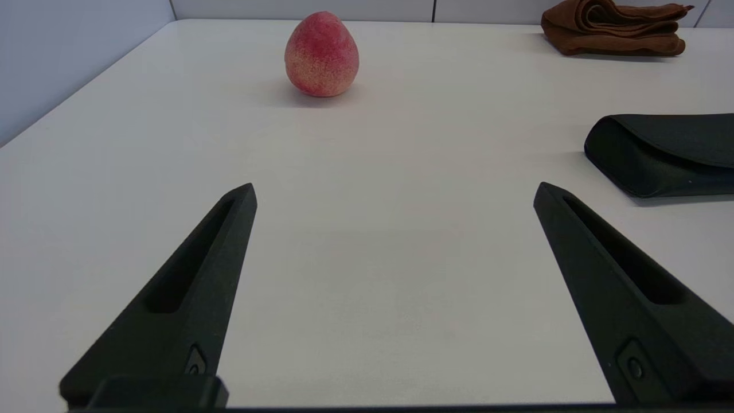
breadth of the peach (centimeters): 7.4
camera depth of the peach (centimeters): 34.3
